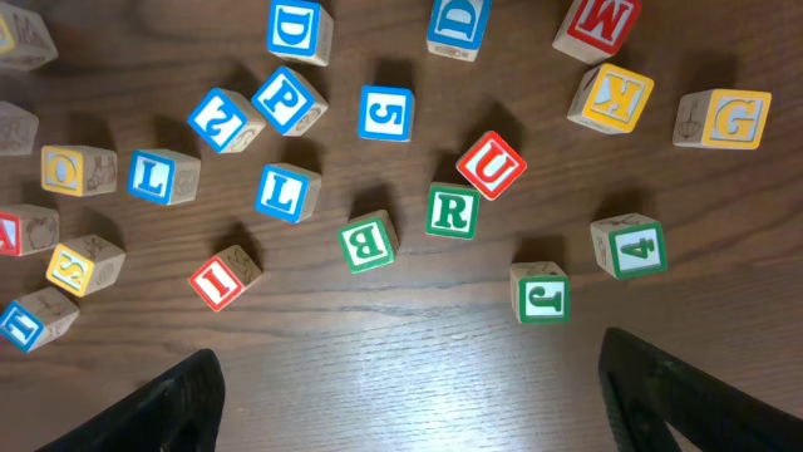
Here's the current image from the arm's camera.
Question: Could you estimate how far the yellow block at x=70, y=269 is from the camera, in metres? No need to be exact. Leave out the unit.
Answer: 0.28

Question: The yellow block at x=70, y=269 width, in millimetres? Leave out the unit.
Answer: 29

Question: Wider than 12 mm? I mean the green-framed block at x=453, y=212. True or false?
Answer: True.

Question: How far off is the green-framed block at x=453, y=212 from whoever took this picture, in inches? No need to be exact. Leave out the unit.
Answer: 10

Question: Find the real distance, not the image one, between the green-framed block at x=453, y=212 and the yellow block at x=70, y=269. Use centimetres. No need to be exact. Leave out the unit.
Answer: 27

